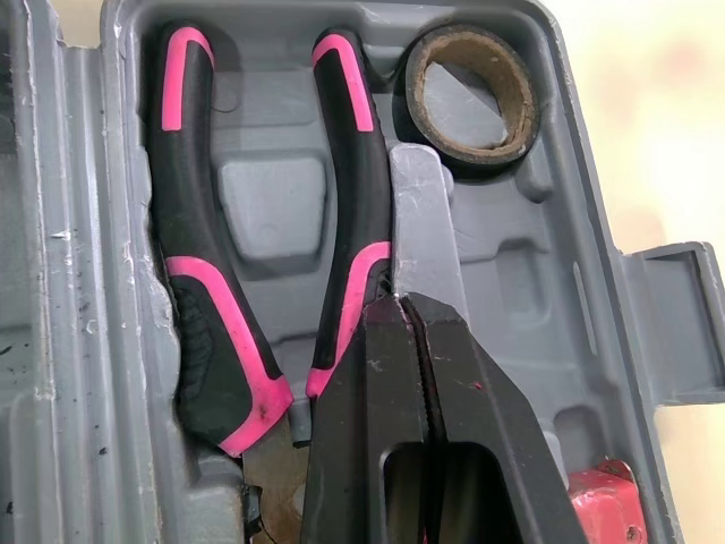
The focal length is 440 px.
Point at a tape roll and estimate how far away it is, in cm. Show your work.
Position in the image: (467, 45)
Opposite edges: (407, 62), (534, 139)
Apparent span = √((534 - 407)² + (139 - 62)²) = 149 px
Actual span ≈ 3.9 cm
Depth = focal length · actual span / apparent span = 440 · 3.9 / 149 = 11.5 cm
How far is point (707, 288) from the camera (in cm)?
10.4
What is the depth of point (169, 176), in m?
0.091
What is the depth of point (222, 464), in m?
0.087
